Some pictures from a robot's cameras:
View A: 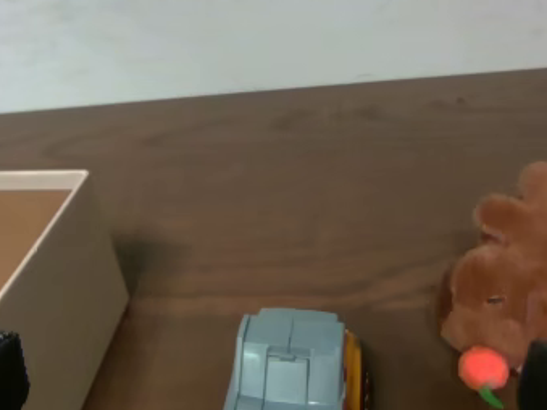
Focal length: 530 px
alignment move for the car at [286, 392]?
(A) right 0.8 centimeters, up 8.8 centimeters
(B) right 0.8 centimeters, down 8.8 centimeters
(B)
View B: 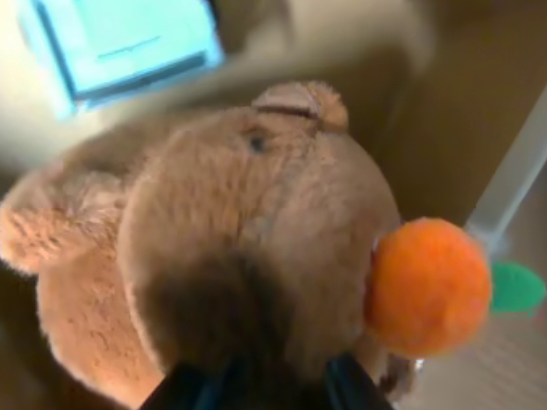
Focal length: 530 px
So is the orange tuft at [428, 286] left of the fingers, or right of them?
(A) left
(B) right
(B)
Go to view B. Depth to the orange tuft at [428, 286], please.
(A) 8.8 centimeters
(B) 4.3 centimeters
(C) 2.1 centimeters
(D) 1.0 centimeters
(A)
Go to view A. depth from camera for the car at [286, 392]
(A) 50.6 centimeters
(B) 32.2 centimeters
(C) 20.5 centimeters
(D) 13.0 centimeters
(C)
